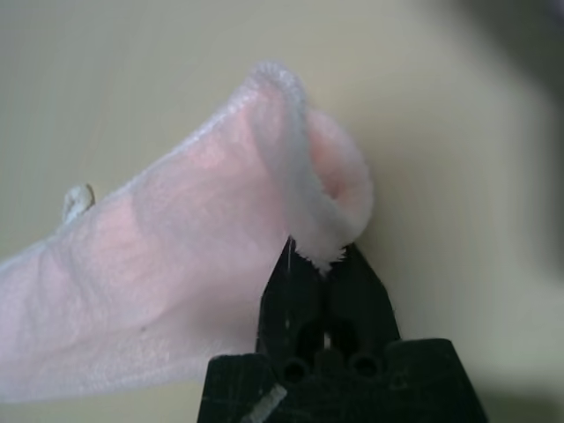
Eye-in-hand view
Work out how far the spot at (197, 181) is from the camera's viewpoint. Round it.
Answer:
15 centimeters
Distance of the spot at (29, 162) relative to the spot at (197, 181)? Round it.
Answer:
23 centimeters
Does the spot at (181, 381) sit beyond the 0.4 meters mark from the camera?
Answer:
no
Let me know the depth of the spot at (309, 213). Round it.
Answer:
11 centimeters
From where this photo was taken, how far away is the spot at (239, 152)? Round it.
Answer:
15 centimeters
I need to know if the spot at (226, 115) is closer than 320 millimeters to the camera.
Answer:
yes
